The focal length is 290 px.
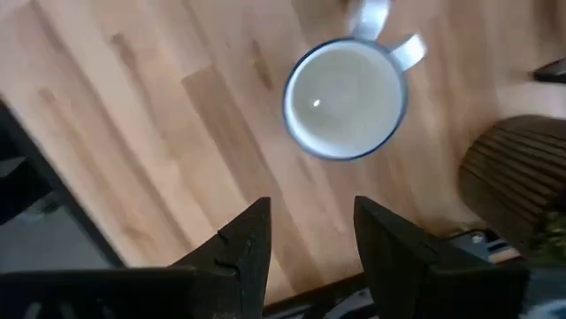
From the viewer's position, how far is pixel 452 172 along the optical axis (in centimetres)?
32.6

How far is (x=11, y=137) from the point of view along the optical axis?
316 mm

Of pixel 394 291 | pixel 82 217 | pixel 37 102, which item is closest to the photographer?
pixel 394 291

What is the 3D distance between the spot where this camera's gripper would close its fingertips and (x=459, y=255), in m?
0.053

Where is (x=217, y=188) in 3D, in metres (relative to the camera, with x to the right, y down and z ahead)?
(-0.083, 0.031, 0.335)

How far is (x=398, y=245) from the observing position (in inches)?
2.81

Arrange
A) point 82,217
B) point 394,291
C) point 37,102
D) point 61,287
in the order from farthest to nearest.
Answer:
point 82,217 → point 37,102 → point 394,291 → point 61,287

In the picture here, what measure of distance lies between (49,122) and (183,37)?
17.9 cm

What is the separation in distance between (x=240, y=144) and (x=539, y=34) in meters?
0.317

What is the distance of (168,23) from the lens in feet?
0.910

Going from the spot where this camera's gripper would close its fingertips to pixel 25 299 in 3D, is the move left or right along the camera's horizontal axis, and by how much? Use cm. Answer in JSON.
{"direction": "left", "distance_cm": 4.3}

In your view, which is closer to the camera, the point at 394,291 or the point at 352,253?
the point at 394,291

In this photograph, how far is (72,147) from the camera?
320mm

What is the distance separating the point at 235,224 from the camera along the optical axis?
8.0 centimetres

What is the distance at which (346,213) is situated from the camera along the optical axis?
0.345 metres

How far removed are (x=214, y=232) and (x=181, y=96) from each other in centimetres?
16.6

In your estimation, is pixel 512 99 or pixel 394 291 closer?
pixel 394 291

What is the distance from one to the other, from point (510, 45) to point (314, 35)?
7.66 inches

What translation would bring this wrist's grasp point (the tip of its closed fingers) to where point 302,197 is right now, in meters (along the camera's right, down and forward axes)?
(0.006, 0.023, 0.229)

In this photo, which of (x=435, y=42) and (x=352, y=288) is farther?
(x=352, y=288)

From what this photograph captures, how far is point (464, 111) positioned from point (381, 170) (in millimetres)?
106

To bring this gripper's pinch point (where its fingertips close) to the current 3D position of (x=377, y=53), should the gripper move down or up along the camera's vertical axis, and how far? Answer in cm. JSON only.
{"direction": "up", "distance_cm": 9.2}

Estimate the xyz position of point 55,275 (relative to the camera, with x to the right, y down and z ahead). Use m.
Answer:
(-0.028, 0.014, 0.035)

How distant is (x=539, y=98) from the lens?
0.977 ft

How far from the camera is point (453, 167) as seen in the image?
0.324 metres

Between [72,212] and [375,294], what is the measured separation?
15.32 inches

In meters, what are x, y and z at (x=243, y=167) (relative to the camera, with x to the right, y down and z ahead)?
(-0.051, 0.006, 0.326)
